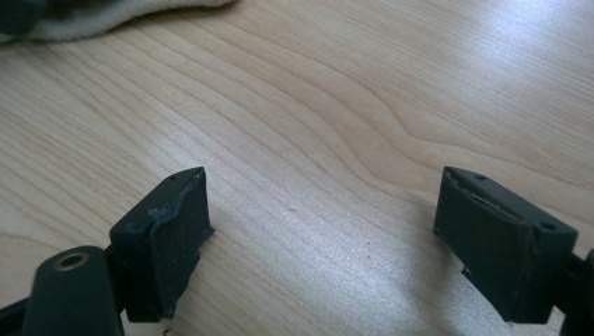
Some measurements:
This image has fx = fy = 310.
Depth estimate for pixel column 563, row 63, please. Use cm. 14.2
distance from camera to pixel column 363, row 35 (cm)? 15.0
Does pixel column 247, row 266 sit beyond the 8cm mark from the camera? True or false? True
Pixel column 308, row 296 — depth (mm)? 94
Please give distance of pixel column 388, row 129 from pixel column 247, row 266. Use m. 0.076
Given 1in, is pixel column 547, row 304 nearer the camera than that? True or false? False
